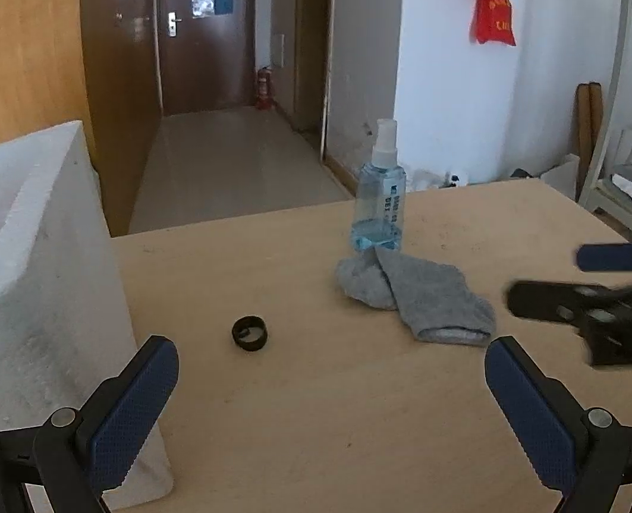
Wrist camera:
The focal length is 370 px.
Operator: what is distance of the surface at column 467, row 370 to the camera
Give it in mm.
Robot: About 239 mm
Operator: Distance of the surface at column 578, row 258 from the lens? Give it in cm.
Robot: About 19.7 cm
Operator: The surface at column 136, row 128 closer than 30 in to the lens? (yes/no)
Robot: No
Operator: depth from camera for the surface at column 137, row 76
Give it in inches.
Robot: About 83.6 in
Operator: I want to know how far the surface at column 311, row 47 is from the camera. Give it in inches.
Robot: About 97.5 in
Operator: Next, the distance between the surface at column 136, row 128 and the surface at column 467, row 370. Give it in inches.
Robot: About 95.2 in
